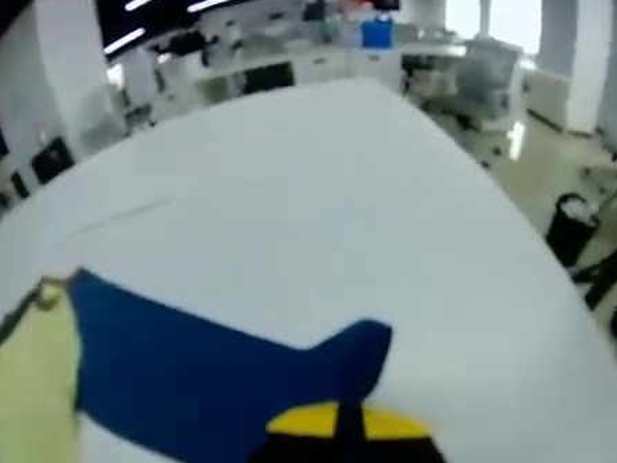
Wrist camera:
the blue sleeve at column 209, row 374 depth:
0.19 metres
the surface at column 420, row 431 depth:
0.08 metres
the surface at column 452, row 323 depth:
0.19 metres
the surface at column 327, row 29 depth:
4.85 metres
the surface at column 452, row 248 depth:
0.25 metres
